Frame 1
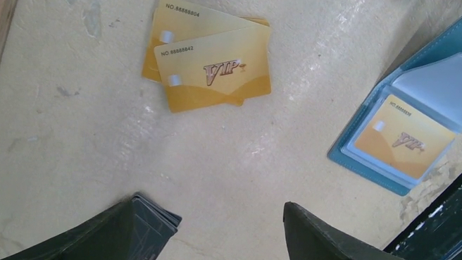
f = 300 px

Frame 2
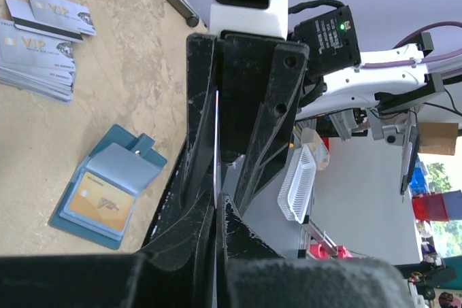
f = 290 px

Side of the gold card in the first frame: right.
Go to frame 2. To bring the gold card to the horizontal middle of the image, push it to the right.
